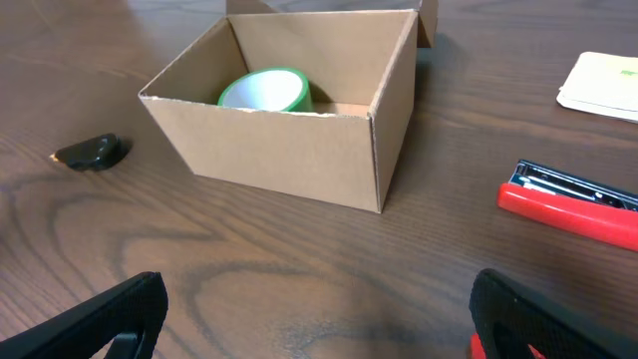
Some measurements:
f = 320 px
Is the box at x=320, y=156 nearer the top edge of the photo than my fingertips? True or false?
True
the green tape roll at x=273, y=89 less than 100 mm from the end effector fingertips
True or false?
False
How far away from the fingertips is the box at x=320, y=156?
Approx. 136 mm
